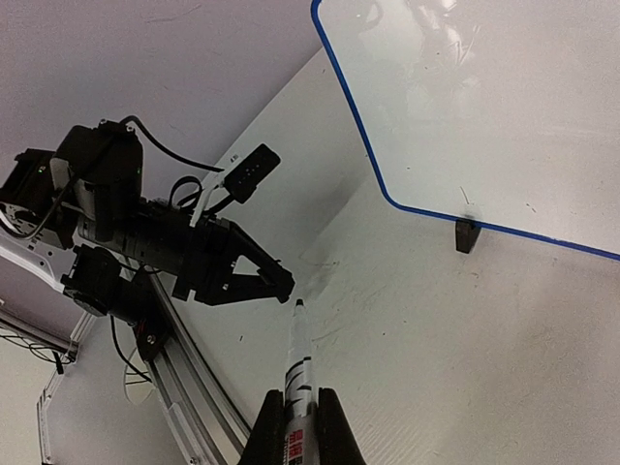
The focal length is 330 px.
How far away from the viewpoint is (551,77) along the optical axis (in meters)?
0.139

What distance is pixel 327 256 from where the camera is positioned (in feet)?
1.205

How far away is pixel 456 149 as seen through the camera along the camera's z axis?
0.224 m

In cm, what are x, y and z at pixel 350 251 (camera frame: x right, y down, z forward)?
(5.0, 1.9, 35.3)

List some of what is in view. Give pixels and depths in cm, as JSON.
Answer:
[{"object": "white marker", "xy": [298, 350], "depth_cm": 11.0}]

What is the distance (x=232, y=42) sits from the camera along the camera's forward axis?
1.958 ft

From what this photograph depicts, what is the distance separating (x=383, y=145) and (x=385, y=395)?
211 millimetres

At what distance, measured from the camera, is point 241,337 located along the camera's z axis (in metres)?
0.373

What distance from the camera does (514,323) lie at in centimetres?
22.0

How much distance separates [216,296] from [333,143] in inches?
11.53

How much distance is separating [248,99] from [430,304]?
576 mm

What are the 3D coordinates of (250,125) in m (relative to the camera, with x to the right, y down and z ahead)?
(-0.109, -0.225, 0.661)

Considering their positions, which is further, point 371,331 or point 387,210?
point 387,210

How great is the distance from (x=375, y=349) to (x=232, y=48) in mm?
617

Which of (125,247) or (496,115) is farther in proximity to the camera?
(125,247)

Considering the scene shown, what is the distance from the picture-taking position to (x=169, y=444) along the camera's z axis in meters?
0.335

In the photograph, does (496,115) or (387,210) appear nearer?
(496,115)

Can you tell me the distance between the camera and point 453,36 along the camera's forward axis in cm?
16.1
